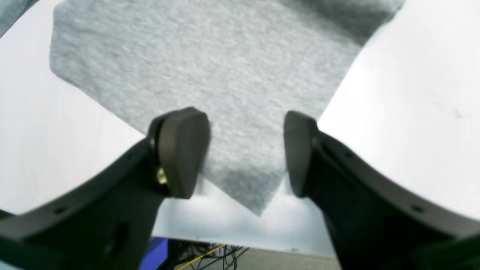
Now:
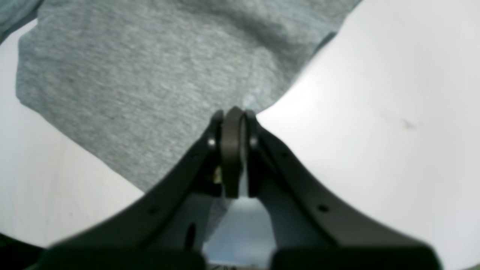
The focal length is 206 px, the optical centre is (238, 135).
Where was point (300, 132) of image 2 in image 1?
[351, 118]
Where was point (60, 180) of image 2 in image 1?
[96, 156]
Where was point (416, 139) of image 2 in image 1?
[468, 130]
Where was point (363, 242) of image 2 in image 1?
on the gripper
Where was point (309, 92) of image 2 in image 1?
[363, 78]
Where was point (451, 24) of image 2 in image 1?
out of view
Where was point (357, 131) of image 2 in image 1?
[410, 120]
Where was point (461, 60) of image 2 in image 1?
out of view
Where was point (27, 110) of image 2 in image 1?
[63, 84]
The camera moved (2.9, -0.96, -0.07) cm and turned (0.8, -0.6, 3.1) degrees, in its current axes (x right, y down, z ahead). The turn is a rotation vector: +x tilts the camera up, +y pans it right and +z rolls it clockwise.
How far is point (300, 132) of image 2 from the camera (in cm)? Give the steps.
Same point in image 1: (351, 118)
Lens distortion: small
Corrected for the turn = (351, 118) rotated by (-0.8, 0.6, -3.1) degrees = (353, 115)
Shift in x = 353 − 300 = 53 px
Pixels from centre = 353 − 238 = 115 px
Depth = (focal length × move right − pixels from centre × move ahead) ÷ shift = (206 × 2.9 − 115 × (-0.07)) ÷ 53 = (597.4 − (-8.05)) ÷ 53 = 605.45 ÷ 53 = 11.4 cm
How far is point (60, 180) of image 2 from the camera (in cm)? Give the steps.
Same point in image 1: (96, 156)
Lens distortion: small
Corrected for the turn = (96, 156) rotated by (-0.8, 0.6, -3.1) degrees = (100, 166)
Shift in x = 100 − 60 = 40 px
Pixels from centre = 100 − 238 = -138 px
Depth = (focal length × move right − pixels from centre × move ahead) ÷ shift = (206 × 2.9 − (-138) × (-0.07)) ÷ 40 = (597.4 − 9.66) ÷ 40 = 587.74 ÷ 40 = 14.7 cm
